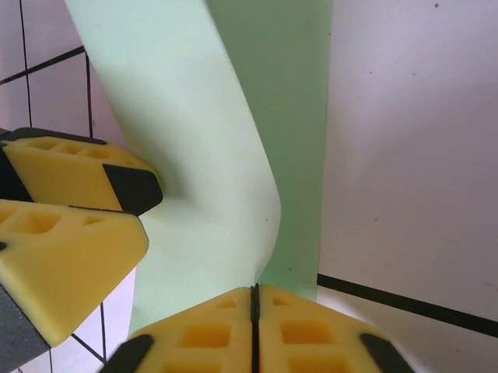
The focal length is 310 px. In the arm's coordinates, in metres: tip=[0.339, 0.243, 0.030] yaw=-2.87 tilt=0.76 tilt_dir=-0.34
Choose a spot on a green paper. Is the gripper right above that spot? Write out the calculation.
Green paper: pixel (275, 39)
Going straight down, the gripper lands at: (288, 284)
Error right in the picture ≈ -0.002 m
Error up in the picture ≈ 0.084 m
Picture right, in the arm's axes = (cos(yaw), sin(yaw)) = (cos(-2.87), sin(-2.87)) = (-0.963, -0.268)
Picture up, in the arm's axes = (-sin(yaw), cos(yaw)) = (0.268, -0.963)
Move = error right * picture right + error up * picture up = -0.002 * (-0.963, -0.268) + 0.084 * (0.268, -0.963) = (0.024, -0.080) m
Target = tip + move = (0.339, 0.243) + (0.024, -0.080) = (0.363, 0.163) m
Length of the move = sqrt(0.024^2 + (-0.080)^2) = 0.084 m
Lined up (within 0.02 m)? 0.084 >= 0.02, so no
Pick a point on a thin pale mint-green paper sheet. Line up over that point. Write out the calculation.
Thin pale mint-green paper sheet: pixel (158, 56)
Going straight down, the gripper lands at: (288, 284)
Error right in the picture ≈ -0.054 m
Error up in the picture ≈ 0.089 m
Picture right, in the arm's axes = (cos(yaw), sin(yaw)) = (cos(-2.87), sin(-2.87)) = (-0.963, -0.268)
Picture up, in the arm's axes = (-sin(yaw), cos(yaw)) = (0.268, -0.963)
Move = error right * picture right + error up * picture up = -0.054 * (-0.963, -0.268) + 0.089 * (0.268, -0.963) = (0.076, -0.071) m
Target = tip + move = (0.339, 0.243) + (0.076, -0.071) = (0.415, 0.172) m
Length of the move = sqrt(0.076^2 + (-0.071)^2) = 0.104 m
Lined up before moving (within 0.02 m)? 0.104 >= 0.02, so no
